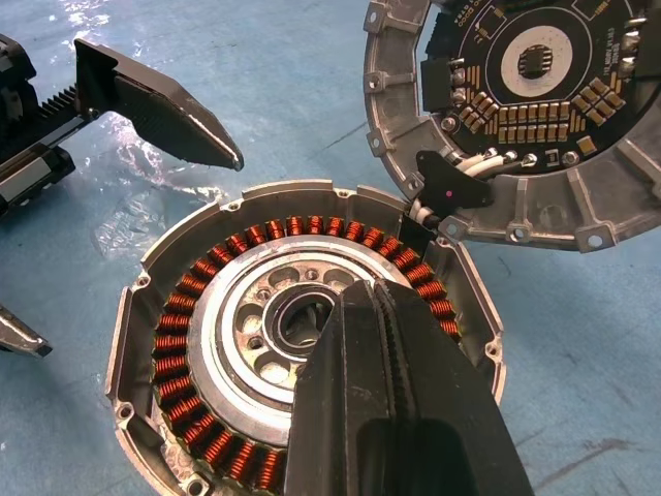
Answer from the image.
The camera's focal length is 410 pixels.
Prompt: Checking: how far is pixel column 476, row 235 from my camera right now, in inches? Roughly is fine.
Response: 5 in

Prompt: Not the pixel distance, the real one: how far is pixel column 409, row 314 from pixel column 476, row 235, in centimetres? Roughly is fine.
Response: 5 cm

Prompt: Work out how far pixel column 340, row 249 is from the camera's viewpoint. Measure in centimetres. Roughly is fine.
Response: 12 cm

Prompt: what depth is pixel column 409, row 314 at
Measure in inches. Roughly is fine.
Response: 3 in

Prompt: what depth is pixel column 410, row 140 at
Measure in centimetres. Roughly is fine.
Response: 12 cm

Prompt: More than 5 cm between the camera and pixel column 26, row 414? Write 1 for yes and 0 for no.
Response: 1

